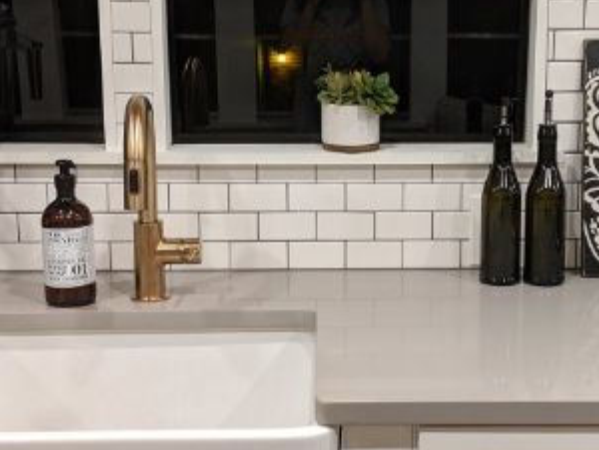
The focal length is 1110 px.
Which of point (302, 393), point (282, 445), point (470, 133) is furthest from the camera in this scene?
point (470, 133)

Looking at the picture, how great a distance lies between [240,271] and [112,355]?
35 centimetres

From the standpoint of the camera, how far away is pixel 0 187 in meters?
2.23

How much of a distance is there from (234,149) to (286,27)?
270mm

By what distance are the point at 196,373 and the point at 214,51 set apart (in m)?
0.68

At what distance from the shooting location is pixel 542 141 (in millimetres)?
2100

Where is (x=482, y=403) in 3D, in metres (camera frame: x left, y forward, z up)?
(-0.25, 1.52, -0.25)

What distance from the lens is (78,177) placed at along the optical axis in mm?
2236

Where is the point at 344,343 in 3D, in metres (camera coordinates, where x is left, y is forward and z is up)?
(-0.07, 1.78, -0.19)

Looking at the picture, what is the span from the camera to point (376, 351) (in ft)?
5.70

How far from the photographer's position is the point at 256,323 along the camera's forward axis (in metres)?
2.00

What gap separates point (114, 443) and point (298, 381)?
52cm

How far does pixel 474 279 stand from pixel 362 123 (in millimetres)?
379

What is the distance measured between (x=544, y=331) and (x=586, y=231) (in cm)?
40

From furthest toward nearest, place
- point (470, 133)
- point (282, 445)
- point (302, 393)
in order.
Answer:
point (470, 133), point (302, 393), point (282, 445)

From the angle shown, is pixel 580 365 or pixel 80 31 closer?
pixel 580 365

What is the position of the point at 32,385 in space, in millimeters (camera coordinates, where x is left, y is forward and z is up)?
(470, 2007, -283)

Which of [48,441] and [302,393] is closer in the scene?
[48,441]

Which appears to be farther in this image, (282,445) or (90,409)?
(90,409)

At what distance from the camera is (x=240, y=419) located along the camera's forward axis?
2.00 meters

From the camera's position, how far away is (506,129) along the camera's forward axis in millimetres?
2086

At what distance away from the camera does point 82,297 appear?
2.03 meters

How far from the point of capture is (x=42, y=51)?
89.4 inches
